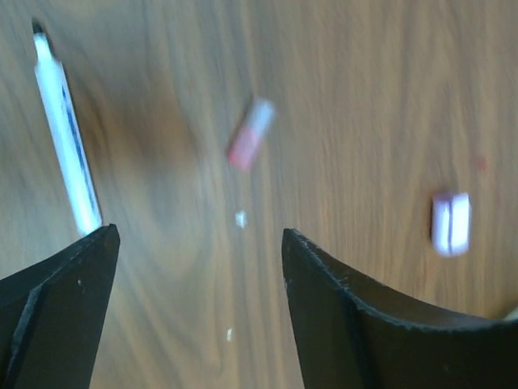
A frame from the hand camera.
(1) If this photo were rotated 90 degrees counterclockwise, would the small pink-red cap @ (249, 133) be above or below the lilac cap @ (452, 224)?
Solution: below
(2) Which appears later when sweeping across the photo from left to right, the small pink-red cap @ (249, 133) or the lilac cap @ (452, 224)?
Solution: the lilac cap
